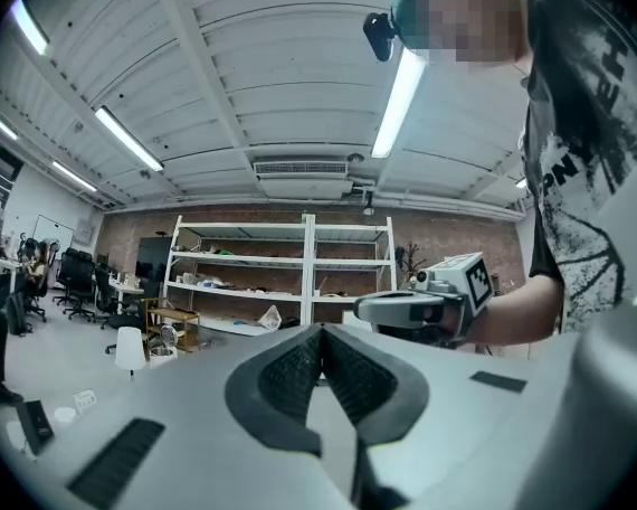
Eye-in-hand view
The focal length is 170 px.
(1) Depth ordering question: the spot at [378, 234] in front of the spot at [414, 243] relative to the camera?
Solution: yes
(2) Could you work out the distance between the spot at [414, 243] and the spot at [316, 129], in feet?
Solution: roughly 7.5ft
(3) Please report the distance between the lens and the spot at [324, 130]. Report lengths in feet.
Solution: roughly 5.7ft
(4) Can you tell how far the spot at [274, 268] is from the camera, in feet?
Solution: roughly 8.5ft
